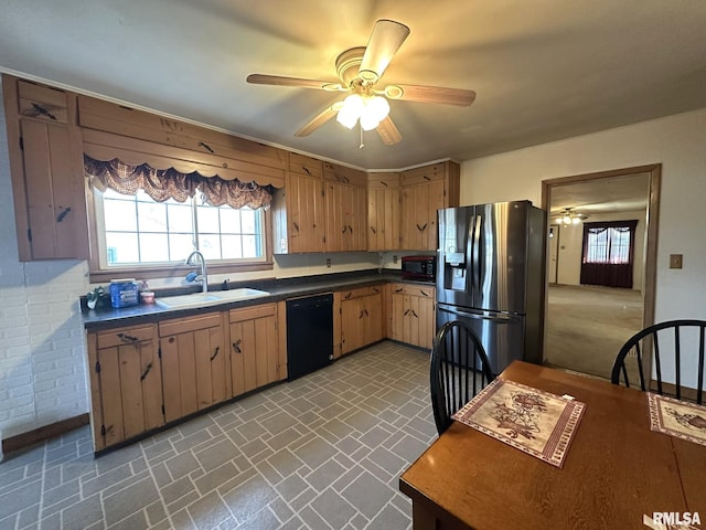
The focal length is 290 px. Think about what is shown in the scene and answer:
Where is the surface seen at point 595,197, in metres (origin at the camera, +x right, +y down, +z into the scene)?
(4.77, -1.34, 5.64)

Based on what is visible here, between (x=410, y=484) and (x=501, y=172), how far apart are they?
11.7 feet

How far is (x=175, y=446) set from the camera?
199cm

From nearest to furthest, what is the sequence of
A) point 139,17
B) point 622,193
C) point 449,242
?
point 139,17, point 449,242, point 622,193

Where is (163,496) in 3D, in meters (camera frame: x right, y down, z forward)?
(-1.05, 1.28, 1.59)

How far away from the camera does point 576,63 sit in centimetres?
173

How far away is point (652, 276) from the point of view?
260 centimetres

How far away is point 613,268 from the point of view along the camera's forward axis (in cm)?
882

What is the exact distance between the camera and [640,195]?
5672 mm

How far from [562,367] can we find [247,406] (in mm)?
3371

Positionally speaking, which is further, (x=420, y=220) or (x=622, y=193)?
(x=622, y=193)

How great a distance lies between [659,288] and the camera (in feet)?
8.48

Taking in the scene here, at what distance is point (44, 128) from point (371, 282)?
123 inches

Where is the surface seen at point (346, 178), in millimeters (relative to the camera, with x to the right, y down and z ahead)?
(-80, -1138, 3764)

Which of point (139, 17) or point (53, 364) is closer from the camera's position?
point (139, 17)

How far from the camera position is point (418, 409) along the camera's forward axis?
2396mm

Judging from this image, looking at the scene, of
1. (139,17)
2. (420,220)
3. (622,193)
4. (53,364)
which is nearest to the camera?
(139,17)

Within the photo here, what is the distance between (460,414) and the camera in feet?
3.38

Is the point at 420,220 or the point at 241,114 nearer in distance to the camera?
the point at 241,114

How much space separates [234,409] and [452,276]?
2470 mm

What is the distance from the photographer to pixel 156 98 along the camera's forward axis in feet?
6.93

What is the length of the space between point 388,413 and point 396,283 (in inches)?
71.5

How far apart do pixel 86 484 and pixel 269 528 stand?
118 centimetres
